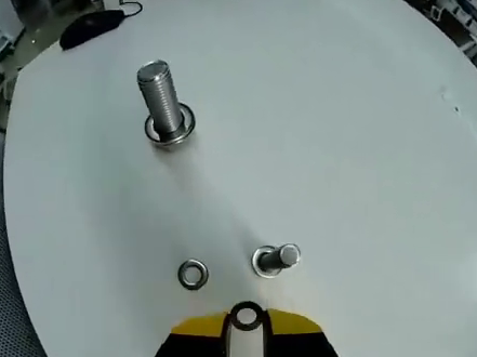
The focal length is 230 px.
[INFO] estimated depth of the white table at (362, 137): 0.18m
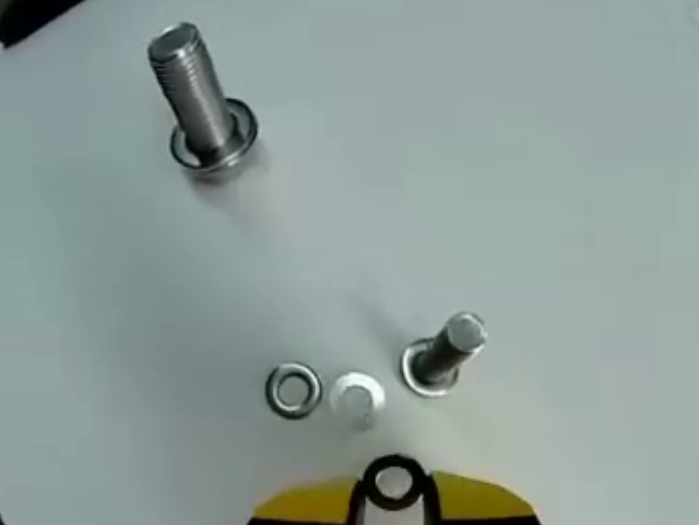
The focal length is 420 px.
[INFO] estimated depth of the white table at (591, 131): 0.18m
